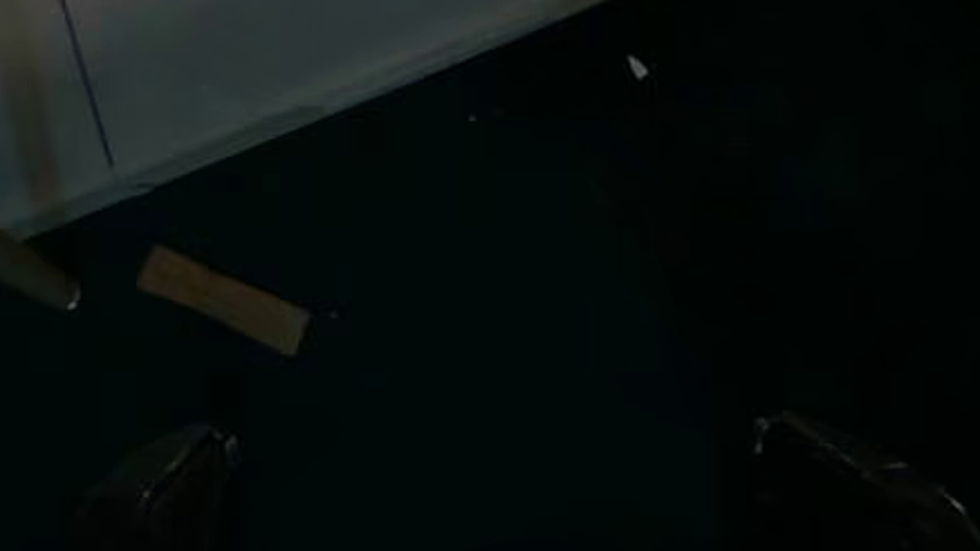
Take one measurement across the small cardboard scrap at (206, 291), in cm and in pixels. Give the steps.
Real span ≈ 14.4 cm
Opposite edges: (145, 264), (303, 335)
Span in pixels = sqrt((303 - 145)^2 + (335 - 264)^2) = 173 px
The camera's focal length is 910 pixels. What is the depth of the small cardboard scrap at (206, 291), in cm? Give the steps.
Depth = focal length * real span / span in pixels = 910 * 14.4 / 173 = 75.7 cm
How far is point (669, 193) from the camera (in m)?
0.660
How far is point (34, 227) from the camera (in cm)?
75.5
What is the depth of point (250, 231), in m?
0.721
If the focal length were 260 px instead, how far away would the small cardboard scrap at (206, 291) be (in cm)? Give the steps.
Depth = focal length * real span / span in pixels = 260 * 14.4 / 173 = 21.6 cm
